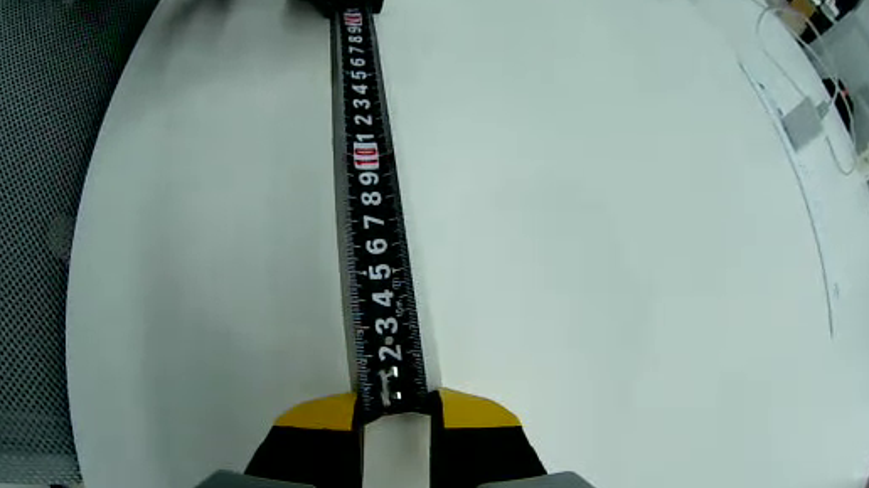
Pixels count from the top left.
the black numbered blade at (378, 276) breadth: 2 centimetres
